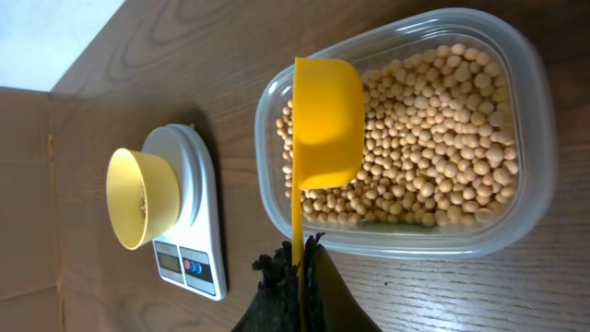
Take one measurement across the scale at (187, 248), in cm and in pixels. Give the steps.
Real size ≈ 21.9 cm
Edge pixels: (174, 125), (192, 291)
Size in pixels = √((192 − 174)² + (291 − 125)²) = 167 px
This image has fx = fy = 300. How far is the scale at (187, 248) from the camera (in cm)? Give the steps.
Distance from the camera = focal length × real size ÷ size in pixels = 300 × 21.9 ÷ 167 = 39.3 cm
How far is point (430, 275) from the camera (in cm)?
21.1
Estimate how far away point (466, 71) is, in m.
0.144
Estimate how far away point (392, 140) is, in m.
0.179
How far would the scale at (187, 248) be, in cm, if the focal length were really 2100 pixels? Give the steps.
Distance from the camera = focal length × real size ÷ size in pixels = 2100 × 21.9 ÷ 167 = 275.4 cm
